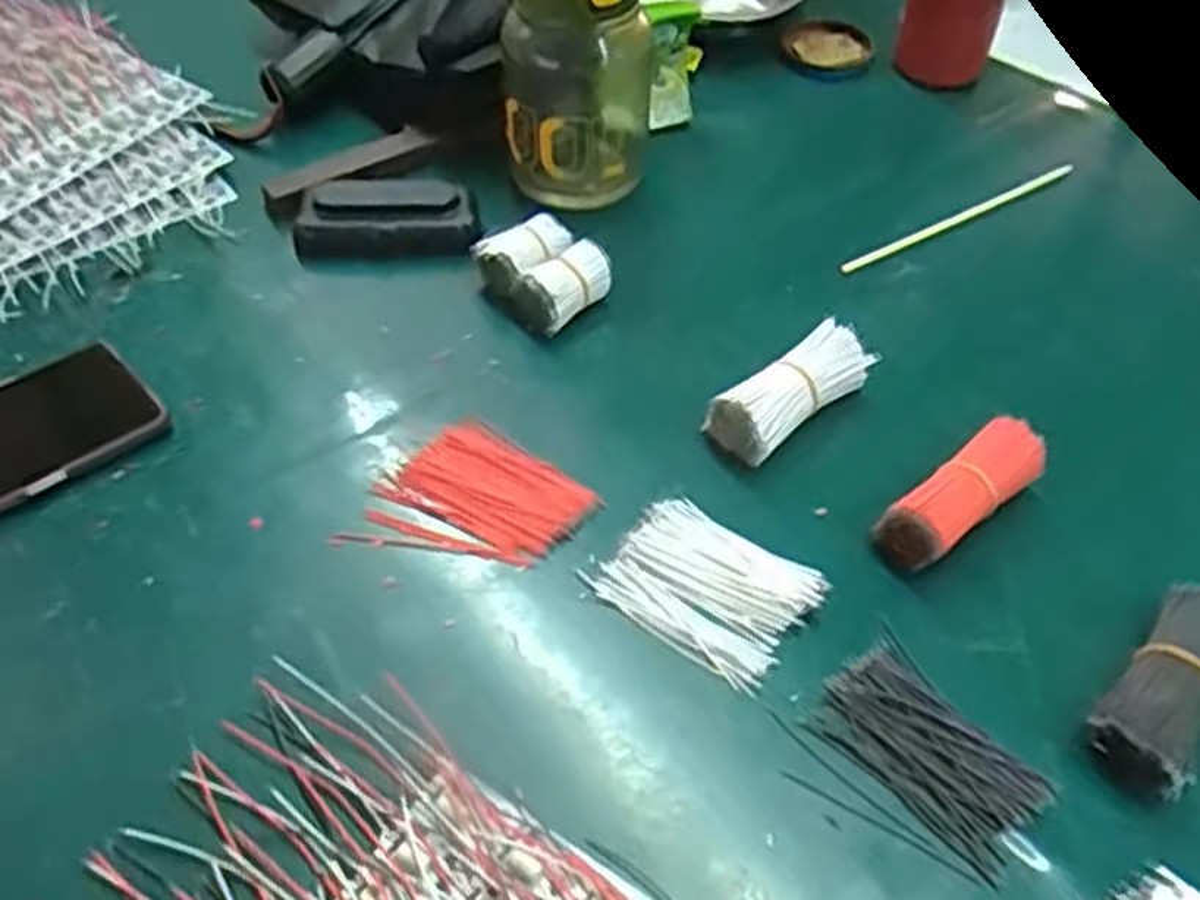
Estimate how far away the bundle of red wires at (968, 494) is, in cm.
48.8
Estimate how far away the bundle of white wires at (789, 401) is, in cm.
52.4
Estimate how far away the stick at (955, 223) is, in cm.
64.2
